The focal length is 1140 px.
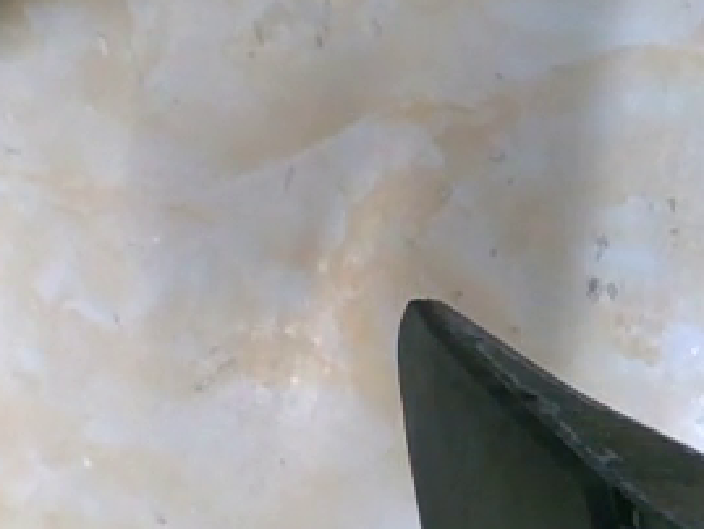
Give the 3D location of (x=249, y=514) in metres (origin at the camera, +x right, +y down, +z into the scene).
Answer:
(-0.020, 0.047, 0.219)

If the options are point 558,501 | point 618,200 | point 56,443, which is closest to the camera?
point 558,501

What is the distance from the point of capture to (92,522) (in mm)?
225

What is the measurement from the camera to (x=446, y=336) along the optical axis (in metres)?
0.132

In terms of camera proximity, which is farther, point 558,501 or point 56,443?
point 56,443

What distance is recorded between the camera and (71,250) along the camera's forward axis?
0.213 metres

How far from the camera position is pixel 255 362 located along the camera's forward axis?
0.695ft

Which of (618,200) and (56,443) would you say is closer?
(618,200)

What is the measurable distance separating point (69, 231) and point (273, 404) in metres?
0.050

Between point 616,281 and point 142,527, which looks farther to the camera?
point 142,527

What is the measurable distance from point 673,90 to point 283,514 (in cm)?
10.3

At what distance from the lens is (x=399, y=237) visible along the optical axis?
0.202 m

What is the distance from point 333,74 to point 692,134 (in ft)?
0.193

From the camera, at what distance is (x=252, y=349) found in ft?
0.693

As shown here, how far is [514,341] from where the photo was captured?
203 mm

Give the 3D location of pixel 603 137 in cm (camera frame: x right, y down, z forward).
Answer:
(4.0, -2.1, 19.3)

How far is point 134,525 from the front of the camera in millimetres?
224

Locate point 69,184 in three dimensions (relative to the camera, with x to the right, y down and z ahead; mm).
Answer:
(-54, -15, 210)

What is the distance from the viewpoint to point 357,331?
8.16 inches

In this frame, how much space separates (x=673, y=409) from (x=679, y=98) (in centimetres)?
5.2

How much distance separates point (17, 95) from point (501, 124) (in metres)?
0.089

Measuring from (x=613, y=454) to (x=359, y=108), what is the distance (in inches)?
4.30

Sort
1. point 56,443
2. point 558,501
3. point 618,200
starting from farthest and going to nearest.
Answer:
point 56,443 > point 618,200 > point 558,501
